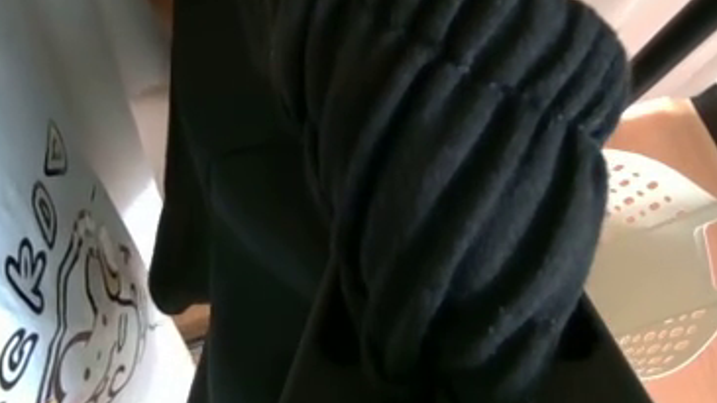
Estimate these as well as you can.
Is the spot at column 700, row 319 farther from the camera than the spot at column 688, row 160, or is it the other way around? The spot at column 688, row 160.
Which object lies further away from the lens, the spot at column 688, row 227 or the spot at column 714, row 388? The spot at column 714, row 388.
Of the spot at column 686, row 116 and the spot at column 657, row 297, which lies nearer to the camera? The spot at column 657, row 297.
